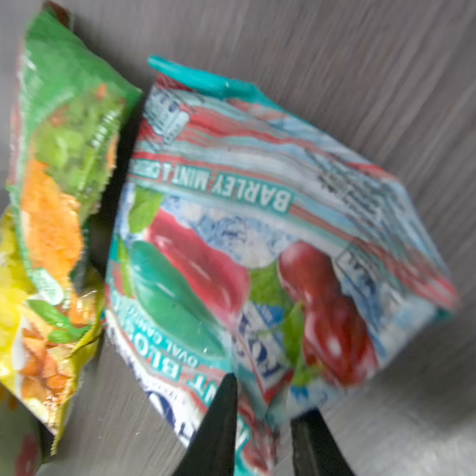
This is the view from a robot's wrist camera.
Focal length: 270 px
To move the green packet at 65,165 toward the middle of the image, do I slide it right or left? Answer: Right.
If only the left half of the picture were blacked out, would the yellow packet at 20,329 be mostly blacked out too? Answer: Yes.
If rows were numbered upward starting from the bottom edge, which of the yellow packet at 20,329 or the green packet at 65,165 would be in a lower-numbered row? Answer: The yellow packet.
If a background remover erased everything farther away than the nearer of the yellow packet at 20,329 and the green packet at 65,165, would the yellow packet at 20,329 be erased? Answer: Yes.
